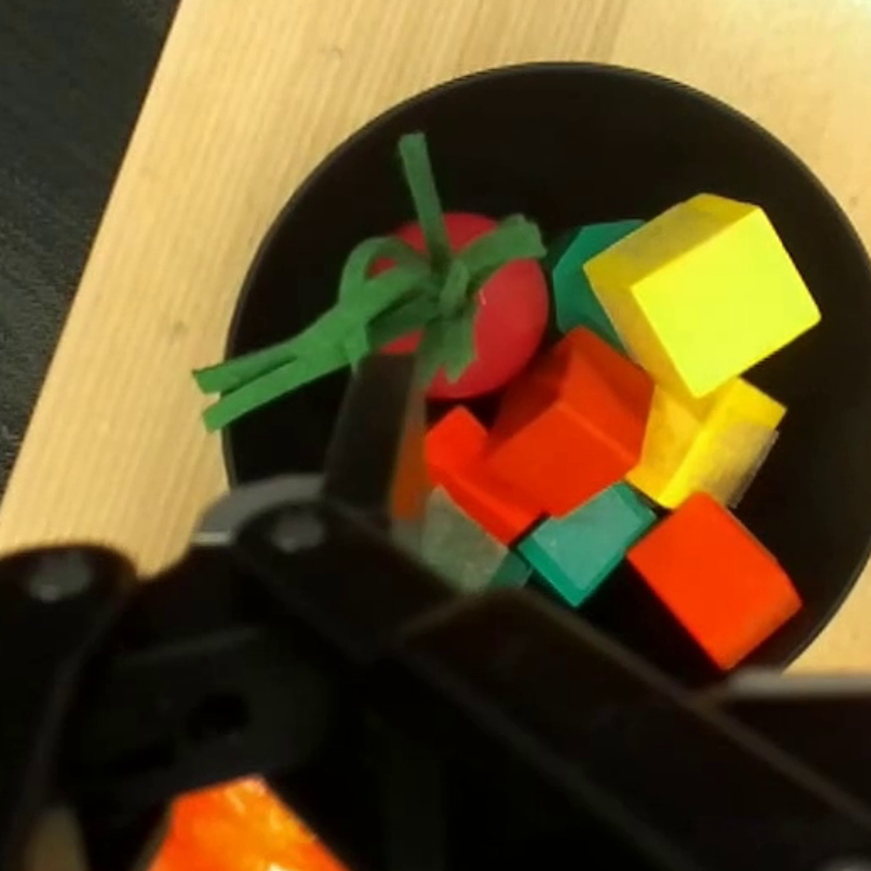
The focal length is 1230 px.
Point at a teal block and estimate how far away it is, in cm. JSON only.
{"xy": [577, 543], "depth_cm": 33.6}
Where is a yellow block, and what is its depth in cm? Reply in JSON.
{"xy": [712, 434], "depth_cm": 33.7}
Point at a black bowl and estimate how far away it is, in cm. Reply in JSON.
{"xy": [577, 145], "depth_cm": 34.4}
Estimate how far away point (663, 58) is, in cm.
38.9
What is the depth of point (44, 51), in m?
1.17
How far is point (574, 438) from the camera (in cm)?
31.1
